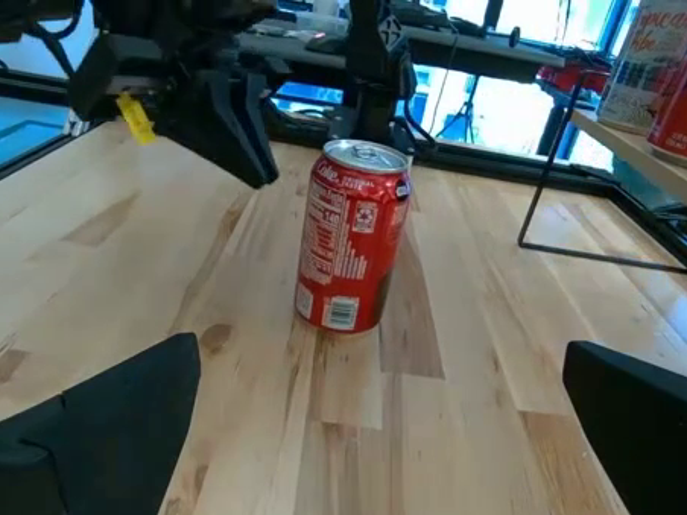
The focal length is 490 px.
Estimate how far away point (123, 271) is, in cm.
37.2
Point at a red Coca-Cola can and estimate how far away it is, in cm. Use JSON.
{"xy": [359, 190], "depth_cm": 29.4}
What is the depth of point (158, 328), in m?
0.324
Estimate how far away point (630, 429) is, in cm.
8.7
